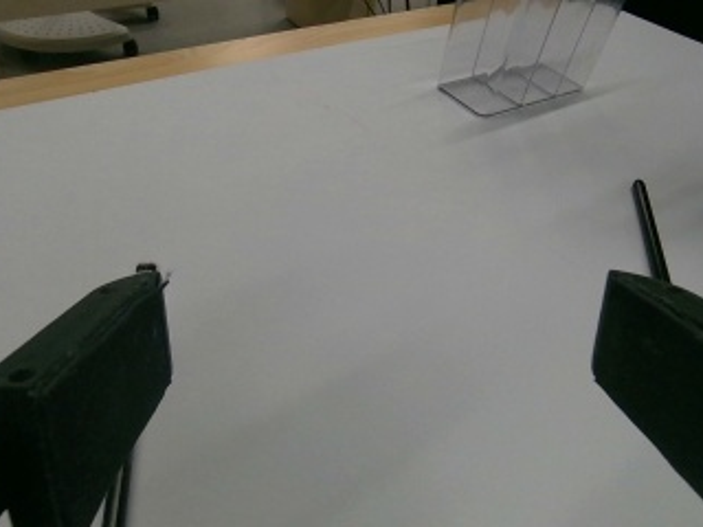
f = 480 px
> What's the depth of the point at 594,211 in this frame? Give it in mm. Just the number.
310
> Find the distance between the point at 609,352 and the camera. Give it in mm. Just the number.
95
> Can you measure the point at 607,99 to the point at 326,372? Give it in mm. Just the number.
364
